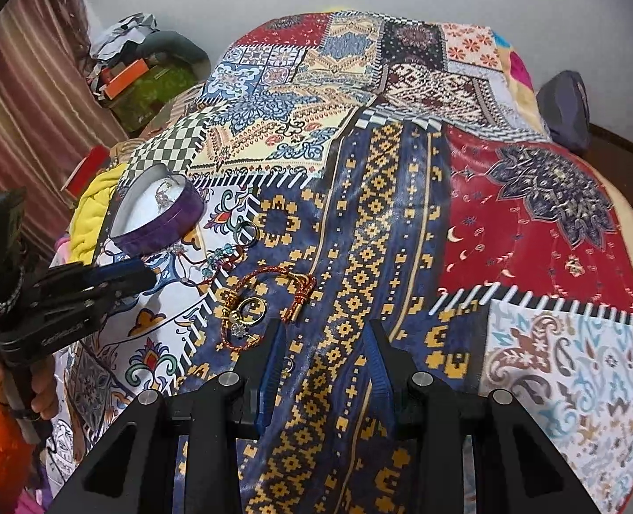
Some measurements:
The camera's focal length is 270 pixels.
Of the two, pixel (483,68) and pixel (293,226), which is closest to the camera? pixel (293,226)
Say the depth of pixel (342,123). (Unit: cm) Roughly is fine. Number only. 23
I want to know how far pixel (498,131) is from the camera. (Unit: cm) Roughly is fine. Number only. 26
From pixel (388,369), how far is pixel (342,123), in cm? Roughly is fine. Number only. 21
